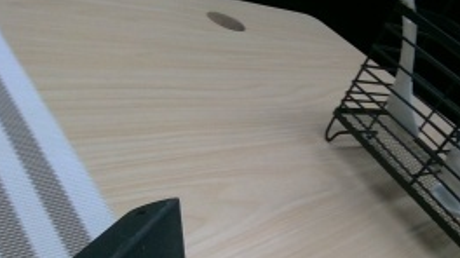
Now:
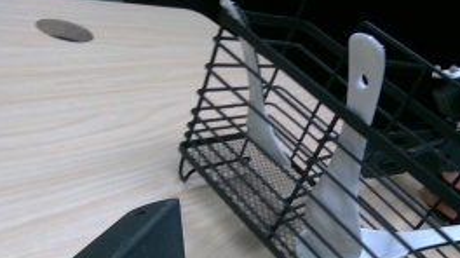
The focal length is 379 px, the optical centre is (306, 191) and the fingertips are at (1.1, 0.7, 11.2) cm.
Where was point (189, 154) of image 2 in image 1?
[343, 118]
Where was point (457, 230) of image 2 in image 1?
out of view
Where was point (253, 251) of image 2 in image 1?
[387, 200]
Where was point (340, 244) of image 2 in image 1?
out of view
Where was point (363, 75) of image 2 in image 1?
out of view
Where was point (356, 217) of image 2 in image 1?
out of view
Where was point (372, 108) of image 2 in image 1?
out of view
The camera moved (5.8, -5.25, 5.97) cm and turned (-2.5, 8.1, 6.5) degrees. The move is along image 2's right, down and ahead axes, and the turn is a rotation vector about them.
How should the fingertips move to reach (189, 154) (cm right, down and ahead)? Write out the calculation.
In image 1: (343, 118)
Lens distortion: small
Corrected for the turn = (343, 118) rotated by (2.5, -8.1, -6.5) degrees = (280, 100)
Shift in x = 280 - 189 = 91 px
Pixels from centre = 280 - 306 = -26 px
Depth = (focal length * move right - pixels from centre * move ahead) / shift = (379 * 5.8 - (-26) * 5.97) / 91 = (2198.2 - (-155.22)) / 91 = 2353.42 / 91 = 25.9 cm
Right of the camera = (x - centre x) * depth / focal length = (189 - 306) * 25.9 / 379 = -8.0 cm
Down from the camera = (y - centre y) * depth / focal length = (154 - 191) * 25.9 / 379 = -2.5 cm
Offset = (right, down, depth) - fingertips = (-8.0, -2.5, 25.9) - (1.1, 0.7, 11.2) = (-9.1, -3.2, 14.7) cm
Between the fingers? no
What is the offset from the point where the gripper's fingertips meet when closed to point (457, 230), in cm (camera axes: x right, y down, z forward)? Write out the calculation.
In image 1: out of view, so can't triangulate
Estimated depth: about 21.7 cm
Right of the camera = (x - centre x) * depth / focal length = (457 - 306) * 21.7 / 379 = 8.6 cm
Down from the camera = (y - centre y) * depth / focal length = (230 - 191) * 21.7 / 379 = 2.2 cm
Offset = (right, down, depth) - fingertips = (8.6, 2.2, 21.7) - (1.1, 0.7, 11.2) = (7.5, 1.5, 10.5) cm
Between the fingers? no
